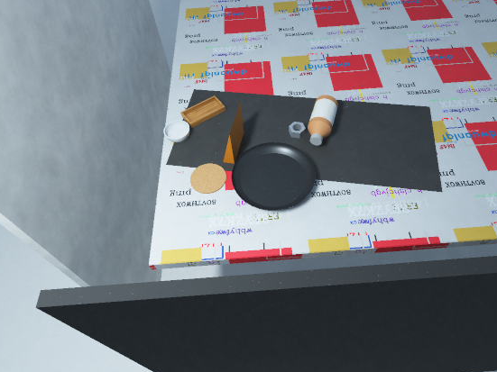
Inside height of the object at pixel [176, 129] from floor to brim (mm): 17
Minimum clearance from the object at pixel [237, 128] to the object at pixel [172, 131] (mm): 110
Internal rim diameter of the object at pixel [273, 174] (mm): 199
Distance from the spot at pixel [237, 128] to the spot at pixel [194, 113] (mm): 188
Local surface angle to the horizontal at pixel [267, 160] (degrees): 0
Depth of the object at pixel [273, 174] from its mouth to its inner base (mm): 19
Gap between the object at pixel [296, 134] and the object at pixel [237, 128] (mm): 120
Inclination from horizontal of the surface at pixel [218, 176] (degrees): 0
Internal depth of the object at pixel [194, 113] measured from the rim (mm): 11
